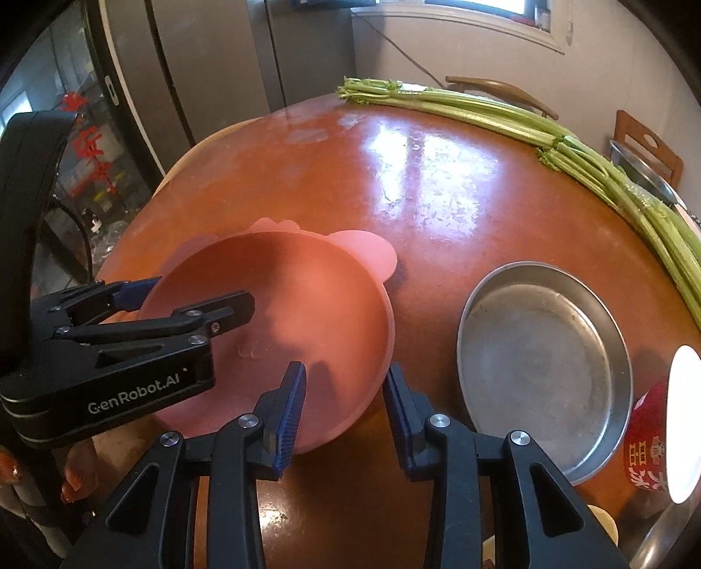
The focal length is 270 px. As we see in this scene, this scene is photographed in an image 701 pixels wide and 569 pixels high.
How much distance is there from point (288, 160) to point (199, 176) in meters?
0.123

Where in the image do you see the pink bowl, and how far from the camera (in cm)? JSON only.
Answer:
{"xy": [272, 307], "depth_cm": 15.9}

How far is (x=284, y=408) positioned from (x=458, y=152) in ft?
1.044

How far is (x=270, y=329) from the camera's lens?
0.153m

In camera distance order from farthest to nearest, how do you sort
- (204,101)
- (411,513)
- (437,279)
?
1. (204,101)
2. (437,279)
3. (411,513)

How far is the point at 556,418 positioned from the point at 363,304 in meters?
0.133

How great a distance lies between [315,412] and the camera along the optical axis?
0.122m

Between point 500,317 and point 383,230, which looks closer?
point 500,317

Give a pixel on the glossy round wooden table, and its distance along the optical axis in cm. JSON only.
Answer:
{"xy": [438, 184], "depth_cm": 22.7}

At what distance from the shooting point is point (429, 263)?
17.6 centimetres

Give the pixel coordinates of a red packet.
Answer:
(644, 447)

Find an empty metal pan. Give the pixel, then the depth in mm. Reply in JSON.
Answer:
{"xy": [543, 363], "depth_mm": 127}

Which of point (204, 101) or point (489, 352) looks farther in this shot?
point (204, 101)

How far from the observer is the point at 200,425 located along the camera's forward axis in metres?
0.113

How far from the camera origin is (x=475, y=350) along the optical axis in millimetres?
136

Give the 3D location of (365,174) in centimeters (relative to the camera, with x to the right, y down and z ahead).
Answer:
(1.9, -12.1, 24.2)

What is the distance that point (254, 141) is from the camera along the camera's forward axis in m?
0.321

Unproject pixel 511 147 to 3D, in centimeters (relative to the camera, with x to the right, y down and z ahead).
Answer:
(23.1, -21.1, 28.0)

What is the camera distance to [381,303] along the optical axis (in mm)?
128

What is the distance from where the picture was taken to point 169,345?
0.255 feet

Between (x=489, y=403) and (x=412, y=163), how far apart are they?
0.235 metres
